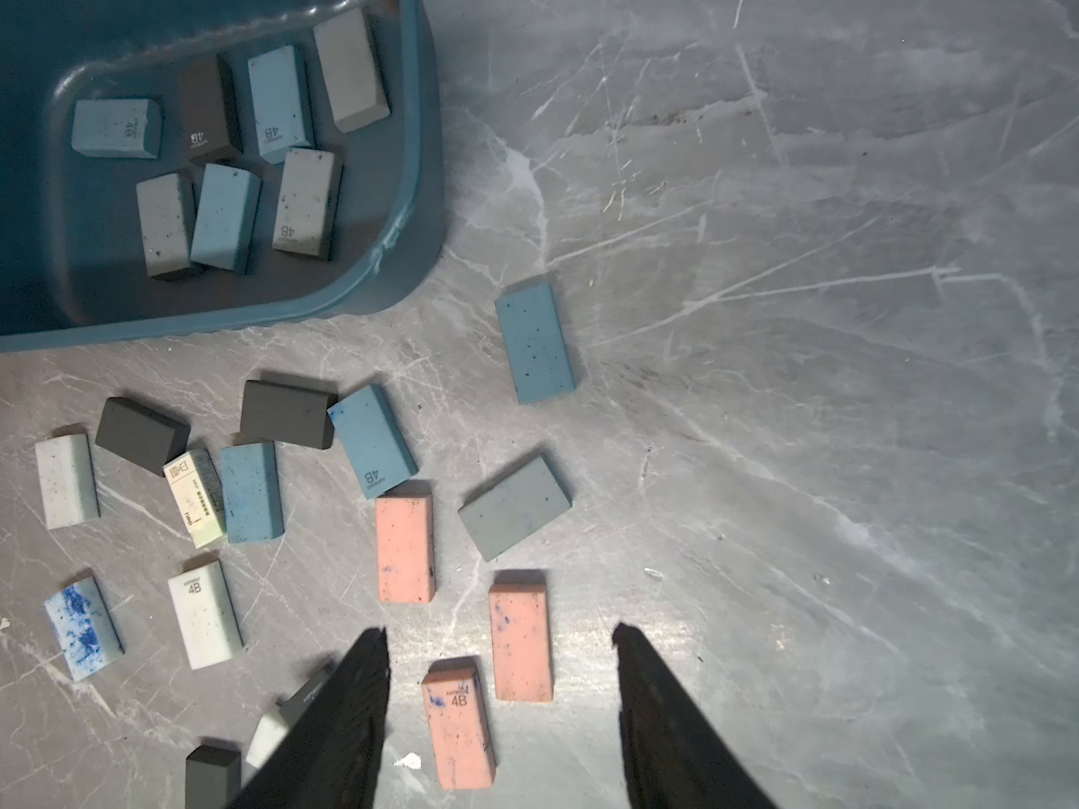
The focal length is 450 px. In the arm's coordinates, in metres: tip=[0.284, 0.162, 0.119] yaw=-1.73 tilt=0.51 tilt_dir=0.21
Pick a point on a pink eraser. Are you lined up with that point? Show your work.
Pink eraser: pixel (451, 686)
Spot straight below the gripper: (552, 527)
Gap right in the image ≈ -0.045 m
Gap up in the image ≈ -0.069 m
Image right, in the arm's axes = (cos(yaw), sin(yaw)) = (cos(-1.73), sin(-1.73)) = (-0.159, -0.987)
Image up, in the arm's axes = (-sin(yaw), cos(yaw)) = (0.987, -0.159)
Move = gap right × image right + gap up × image up = -0.045 × (-0.159, -0.987) + (-0.069) × (0.987, -0.159) = (-0.061, 0.055) m
Goal = tip + move = (0.284, 0.162) + (-0.061, 0.055) = (0.223, 0.217) m
Distance to move = √((-0.061)² + 0.055²) = 0.082 m
Lined up (within 0.02 m)? 0.082 ≥ 0.02, so no
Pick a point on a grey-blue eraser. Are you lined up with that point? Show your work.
Grey-blue eraser: pixel (527, 310)
Spot straight below the gripper: (552, 527)
Gap right in the image ≈ -0.011 m
Gap up in the image ≈ 0.085 m
Image right, in the arm's axes = (cos(yaw), sin(yaw)) = (cos(-1.73), sin(-1.73)) = (-0.159, -0.987)
Image up, in the arm's axes = (-sin(yaw), cos(yaw)) = (0.987, -0.159)
Move = gap right × image right + gap up × image up = -0.011 × (-0.159, -0.987) + 0.085 × (0.987, -0.159) = (0.086, -0.003) m
Goal = tip + move = (0.284, 0.162) + (0.086, -0.003) = (0.370, 0.159) m
Distance to move = √(0.086² + (-0.003)²) = 0.086 m
Lined up (within 0.02 m)? 0.086 ≥ 0.02, so no
